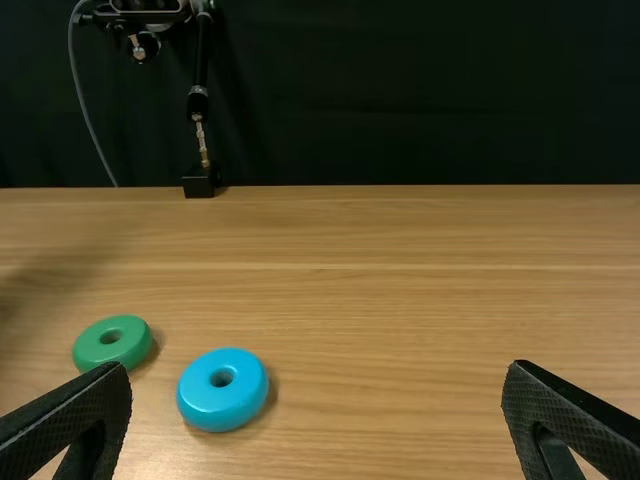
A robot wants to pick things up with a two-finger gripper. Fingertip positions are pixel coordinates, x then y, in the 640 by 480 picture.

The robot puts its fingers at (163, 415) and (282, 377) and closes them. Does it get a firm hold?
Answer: Yes

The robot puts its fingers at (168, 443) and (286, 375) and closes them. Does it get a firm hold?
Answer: Yes

